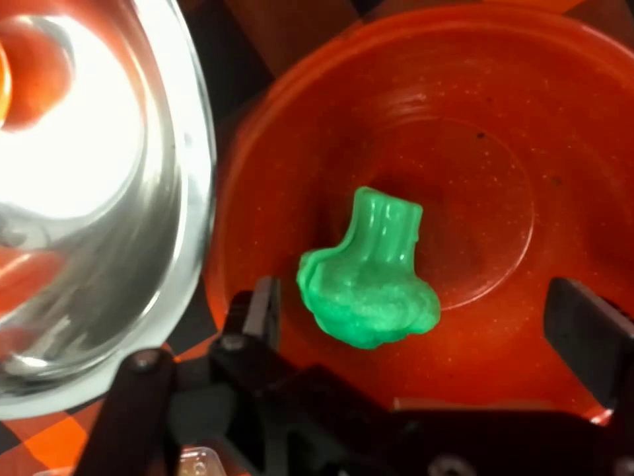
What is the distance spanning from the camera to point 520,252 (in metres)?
0.206

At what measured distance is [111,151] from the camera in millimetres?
212

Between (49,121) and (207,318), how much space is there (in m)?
0.114

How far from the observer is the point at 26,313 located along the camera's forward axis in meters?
0.205

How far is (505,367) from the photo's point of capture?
20.2cm

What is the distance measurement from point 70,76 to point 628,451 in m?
0.222

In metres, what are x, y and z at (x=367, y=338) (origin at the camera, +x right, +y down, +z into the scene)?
(0.019, 0.038, 0.180)

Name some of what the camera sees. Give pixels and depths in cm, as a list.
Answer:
- shiny silver bowl (186, 164): 13.3 cm
- green toy broccoli (371, 283): 17.5 cm
- red bowl (615, 133): 15.2 cm

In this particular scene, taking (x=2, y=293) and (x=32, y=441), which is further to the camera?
(x=32, y=441)

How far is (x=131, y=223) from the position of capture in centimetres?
21.6

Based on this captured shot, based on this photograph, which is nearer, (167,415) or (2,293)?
(167,415)

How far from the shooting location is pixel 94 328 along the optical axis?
18.8 centimetres

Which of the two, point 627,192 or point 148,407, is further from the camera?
point 627,192

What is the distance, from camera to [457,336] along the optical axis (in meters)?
0.220

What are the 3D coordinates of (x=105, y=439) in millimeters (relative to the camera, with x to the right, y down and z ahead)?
(-37, 36, 86)

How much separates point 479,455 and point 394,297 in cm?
9.1

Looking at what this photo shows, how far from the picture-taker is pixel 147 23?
121 mm

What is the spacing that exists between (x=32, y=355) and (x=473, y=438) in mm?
173
